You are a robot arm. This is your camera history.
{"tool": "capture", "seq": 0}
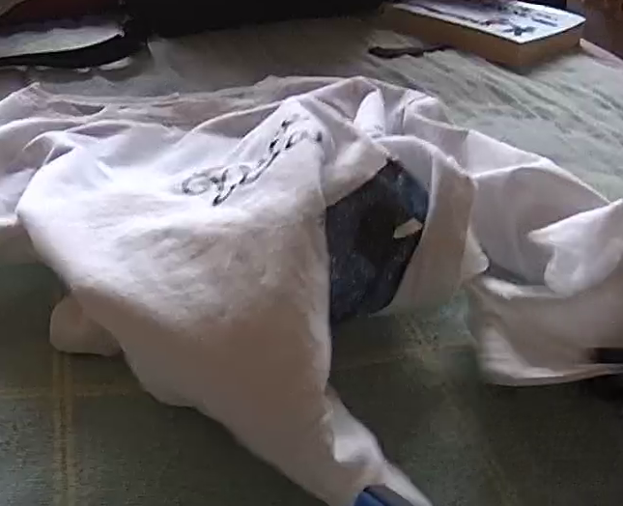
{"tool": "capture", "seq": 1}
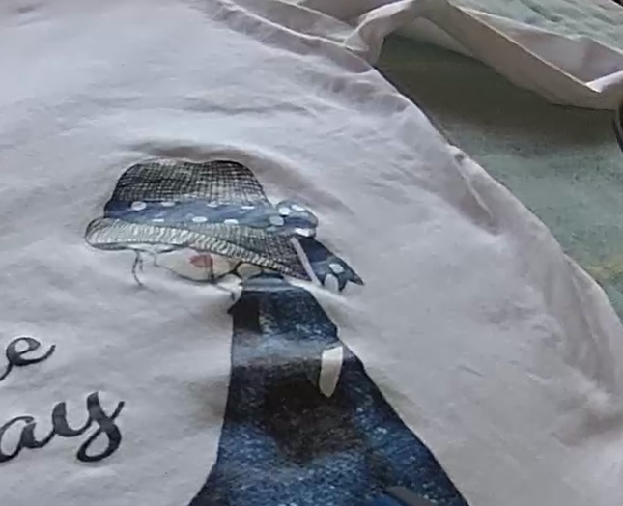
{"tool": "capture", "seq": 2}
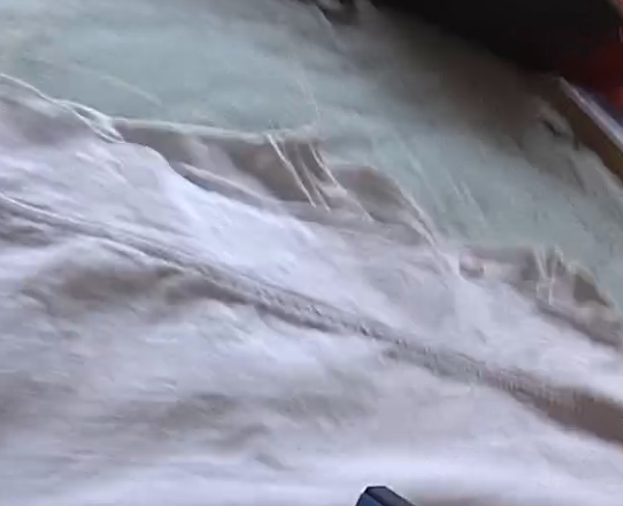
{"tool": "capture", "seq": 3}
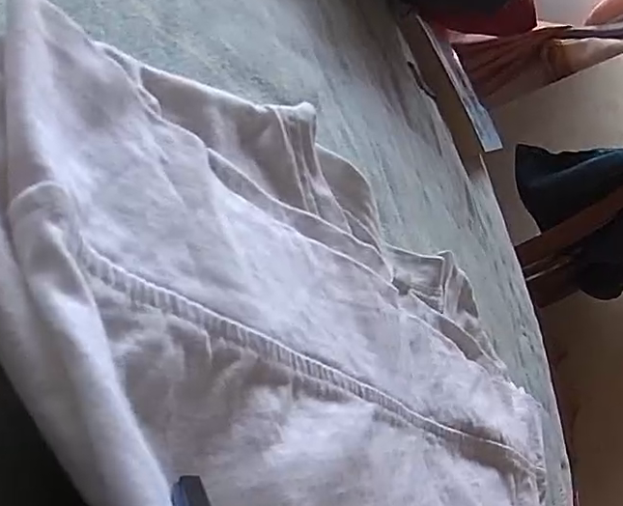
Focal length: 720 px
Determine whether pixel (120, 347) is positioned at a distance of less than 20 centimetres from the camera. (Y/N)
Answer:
Y
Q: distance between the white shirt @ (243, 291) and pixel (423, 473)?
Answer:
13.5 centimetres
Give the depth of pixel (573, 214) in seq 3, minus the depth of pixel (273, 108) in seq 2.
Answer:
110.3 centimetres
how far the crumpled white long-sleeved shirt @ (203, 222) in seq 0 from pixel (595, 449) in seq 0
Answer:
18.3 centimetres
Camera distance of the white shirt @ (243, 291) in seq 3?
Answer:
19.3 centimetres
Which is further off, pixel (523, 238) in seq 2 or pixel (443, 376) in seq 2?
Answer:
Pixel (523, 238) in seq 2
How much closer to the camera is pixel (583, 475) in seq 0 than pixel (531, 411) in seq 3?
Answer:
21.7 centimetres
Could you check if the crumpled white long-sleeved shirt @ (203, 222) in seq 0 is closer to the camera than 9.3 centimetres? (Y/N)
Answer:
N
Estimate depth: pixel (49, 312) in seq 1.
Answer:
18.2 centimetres
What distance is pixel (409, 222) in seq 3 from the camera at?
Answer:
42.4 centimetres
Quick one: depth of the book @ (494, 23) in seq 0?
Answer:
82.4 centimetres
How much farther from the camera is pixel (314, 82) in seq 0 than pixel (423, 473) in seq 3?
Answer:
29.0 centimetres
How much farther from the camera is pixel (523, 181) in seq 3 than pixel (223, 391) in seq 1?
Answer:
132.9 centimetres
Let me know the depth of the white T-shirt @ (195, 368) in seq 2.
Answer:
20.1 centimetres
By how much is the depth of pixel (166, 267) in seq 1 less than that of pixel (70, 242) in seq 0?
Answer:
3.3 centimetres
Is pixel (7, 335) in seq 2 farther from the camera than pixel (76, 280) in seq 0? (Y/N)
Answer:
N
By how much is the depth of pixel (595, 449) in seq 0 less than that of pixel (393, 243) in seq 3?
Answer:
10.5 centimetres
